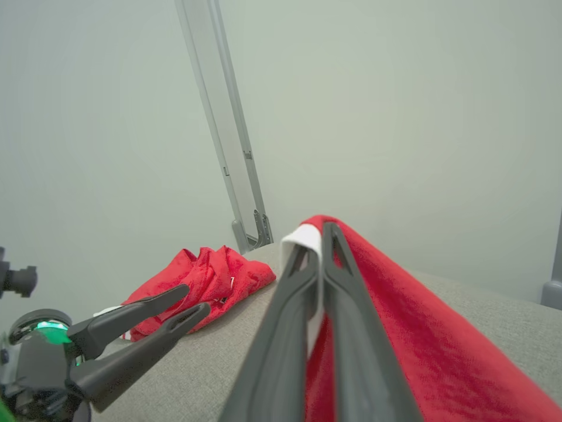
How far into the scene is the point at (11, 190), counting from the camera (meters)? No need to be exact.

0.78 meters

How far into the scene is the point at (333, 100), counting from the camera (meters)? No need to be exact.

0.77 meters

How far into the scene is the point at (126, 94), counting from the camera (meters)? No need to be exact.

0.90 meters

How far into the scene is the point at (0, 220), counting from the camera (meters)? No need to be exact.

0.77 meters

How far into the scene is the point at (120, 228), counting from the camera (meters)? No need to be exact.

0.95 meters

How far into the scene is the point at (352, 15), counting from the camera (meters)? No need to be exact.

0.65 meters

